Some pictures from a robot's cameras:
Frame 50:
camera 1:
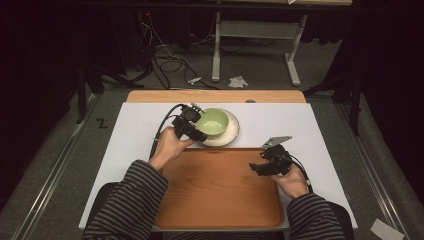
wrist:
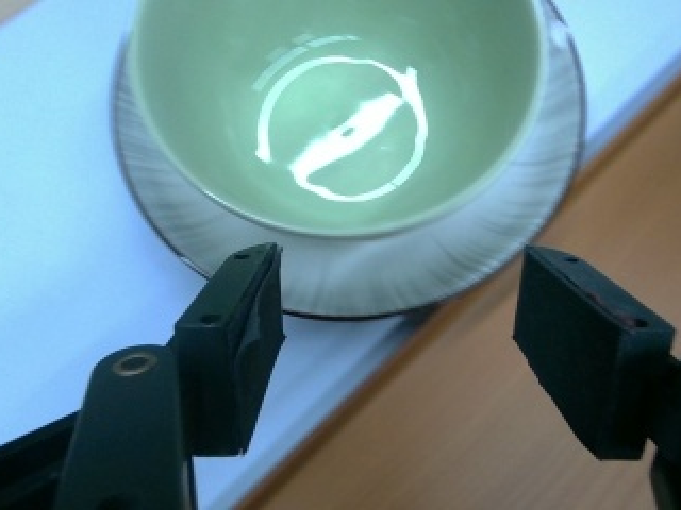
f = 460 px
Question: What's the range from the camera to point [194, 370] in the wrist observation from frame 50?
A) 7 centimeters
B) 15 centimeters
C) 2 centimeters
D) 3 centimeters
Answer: A

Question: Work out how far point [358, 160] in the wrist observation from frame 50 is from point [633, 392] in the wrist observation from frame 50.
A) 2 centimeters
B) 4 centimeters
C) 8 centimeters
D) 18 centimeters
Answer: D

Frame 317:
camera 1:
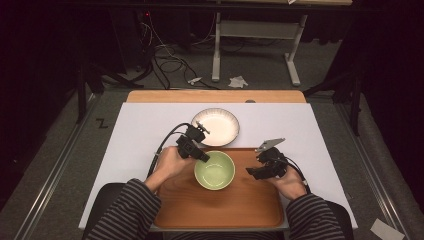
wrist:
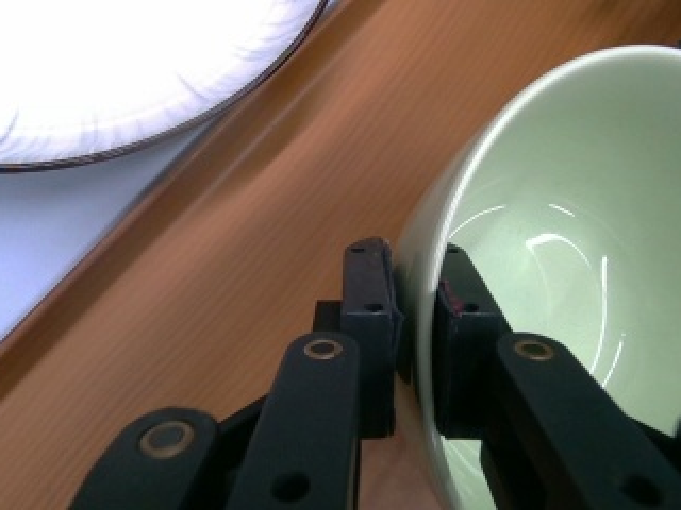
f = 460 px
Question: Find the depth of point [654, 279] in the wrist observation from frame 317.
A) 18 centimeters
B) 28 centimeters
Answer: A

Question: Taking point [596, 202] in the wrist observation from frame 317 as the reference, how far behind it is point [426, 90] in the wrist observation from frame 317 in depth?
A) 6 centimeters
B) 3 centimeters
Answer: B

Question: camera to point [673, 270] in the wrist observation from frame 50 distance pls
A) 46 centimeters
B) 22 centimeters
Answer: B

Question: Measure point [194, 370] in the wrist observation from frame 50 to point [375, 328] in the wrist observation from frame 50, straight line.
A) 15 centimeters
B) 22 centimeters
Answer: A

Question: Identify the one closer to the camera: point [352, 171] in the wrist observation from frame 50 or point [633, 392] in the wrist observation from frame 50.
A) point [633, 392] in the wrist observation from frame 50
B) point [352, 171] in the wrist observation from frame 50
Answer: A

